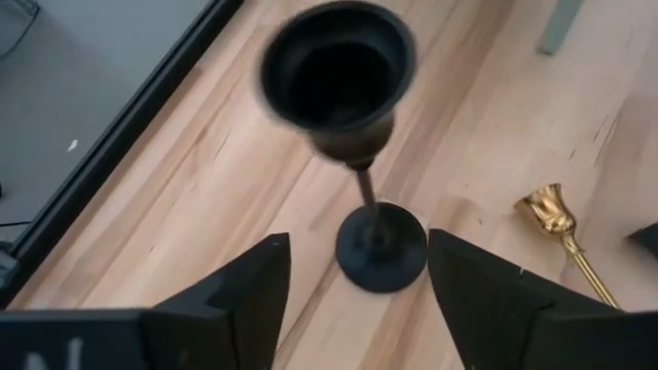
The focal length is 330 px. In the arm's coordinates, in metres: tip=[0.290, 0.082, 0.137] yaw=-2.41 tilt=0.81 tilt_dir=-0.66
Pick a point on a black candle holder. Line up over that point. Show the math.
Black candle holder: at (319, 91)
Spot straight below the gripper: (383, 301)
Gap right in the image ~ -0.006 m
Gap up in the image ~ 0.028 m
Image right, in the arm's axes = (cos(yaw), sin(yaw)) = (cos(-2.41), sin(-2.41)) = (-0.744, -0.668)
Image up, in the arm's axes = (-sin(yaw), cos(yaw)) = (0.668, -0.744)
Move = gap right * image right + gap up * image up = -0.006 * (-0.744, -0.668) + 0.028 * (0.668, -0.744) = (0.023, -0.017) m
Goal = tip + move = (0.290, 0.082) + (0.023, -0.017) = (0.313, 0.065) m
Distance to move = sqrt(0.023**2 + (-0.017)**2) = 0.029 m
Lined up before moving (within 0.02 m)? 0.029 >= 0.02, so no
